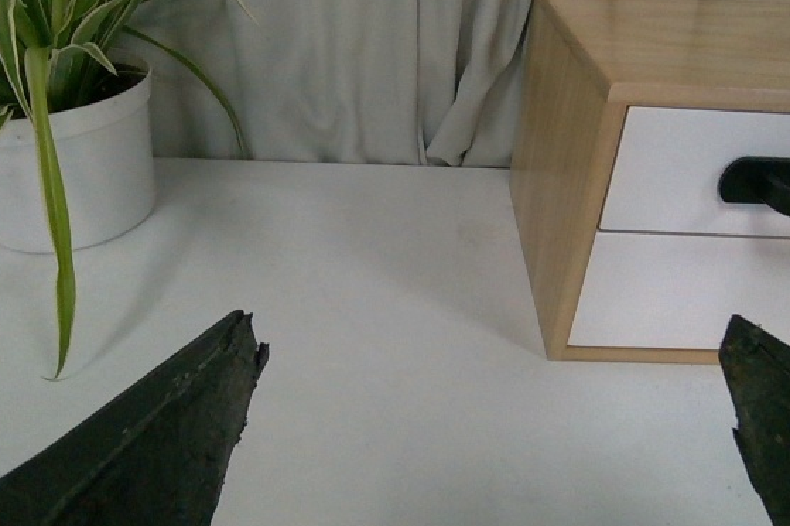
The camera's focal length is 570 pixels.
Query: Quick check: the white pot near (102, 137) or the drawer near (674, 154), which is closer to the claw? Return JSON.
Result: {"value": "drawer"}
